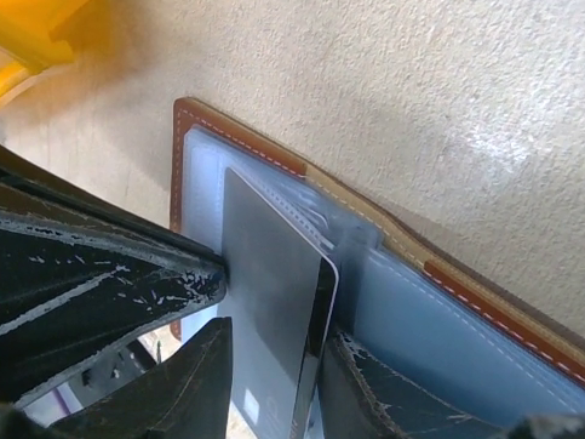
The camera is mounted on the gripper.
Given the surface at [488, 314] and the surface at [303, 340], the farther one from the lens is the surface at [303, 340].
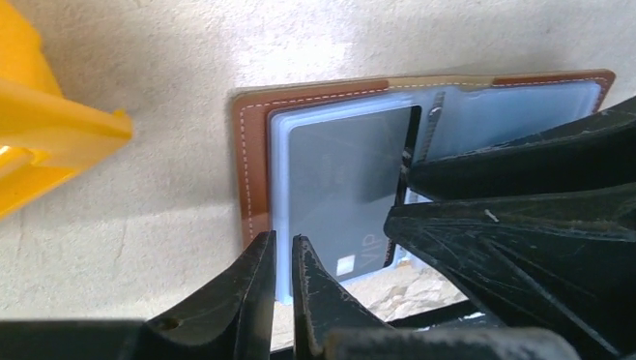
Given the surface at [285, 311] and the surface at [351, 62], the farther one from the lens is the surface at [285, 311].
